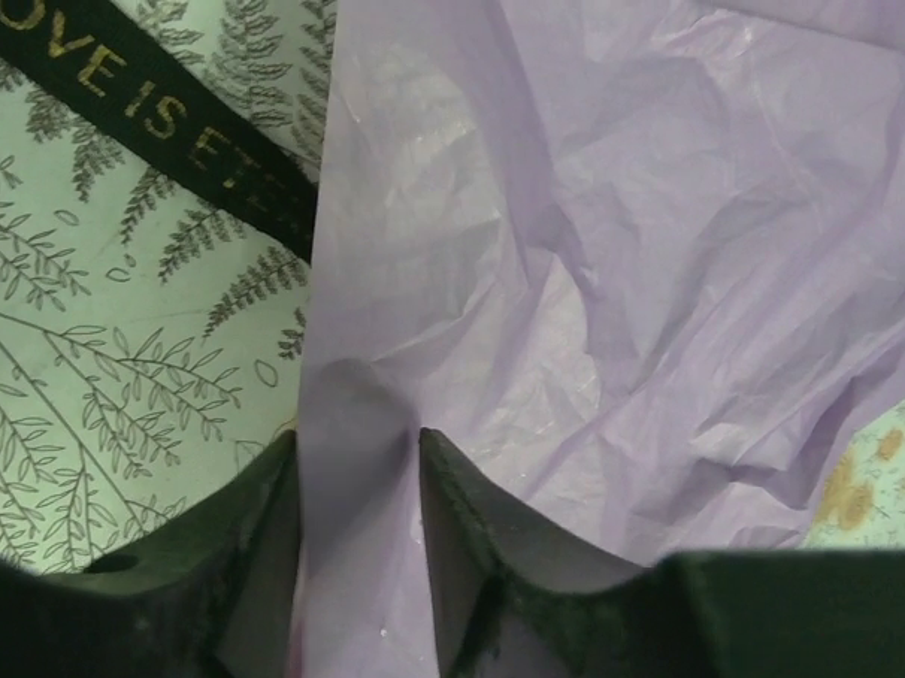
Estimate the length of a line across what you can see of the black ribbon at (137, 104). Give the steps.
True size ~ 2.2 cm
Opposite edges: (113, 138), (172, 57)
Size in pixels = sqrt((172 - 113)**2 + (138 - 57)**2) = 100 px
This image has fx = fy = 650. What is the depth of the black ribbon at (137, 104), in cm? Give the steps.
Depth = focal length * true size / size in pixels = 650 * 2.2 / 100 = 14.3 cm
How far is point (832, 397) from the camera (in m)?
0.213
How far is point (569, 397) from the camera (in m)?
0.175
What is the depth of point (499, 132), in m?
0.144
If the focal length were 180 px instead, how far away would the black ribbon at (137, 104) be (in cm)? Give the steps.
Depth = focal length * true size / size in pixels = 180 * 2.2 / 100 = 4.0 cm
